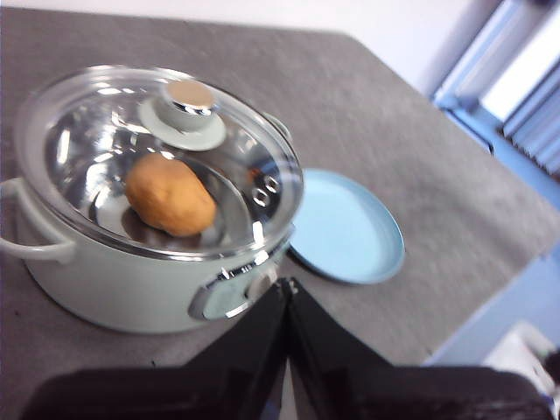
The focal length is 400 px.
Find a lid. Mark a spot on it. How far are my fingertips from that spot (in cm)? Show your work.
Where the fingertips would meet: at (286, 290), depth ~ 13.3 cm
Lid: at (96, 120), depth ~ 37.9 cm
Ahead = object depth - fingertip depth = 37.9 - 13.3 = 24.6 cm
Right of the fingertips ~ -18.0 cm
Down from the fingertips ~ -11.3 cm
Distance = sqrt(ahead**2 + right**2 + down**2) = sqrt(24.6**2 + (-18.0)**2 + (-11.3)**2) = 32.5 cm
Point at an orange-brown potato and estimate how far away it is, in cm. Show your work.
Location: (170, 199)
Edge pixels: (140, 158), (194, 233)
Size in pixels = sqrt((194 - 140)**2 + (233 - 158)**2) = 92 px
Actual size ~ 8.7 cm
Distance = focal length * actual size / size in pixels = 400 * 8.7 / 92 = 37.8 cm
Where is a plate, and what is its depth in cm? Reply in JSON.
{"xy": [346, 236], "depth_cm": 56.0}
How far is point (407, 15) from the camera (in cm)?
135.7
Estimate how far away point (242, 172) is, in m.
0.45
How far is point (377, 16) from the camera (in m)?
1.25
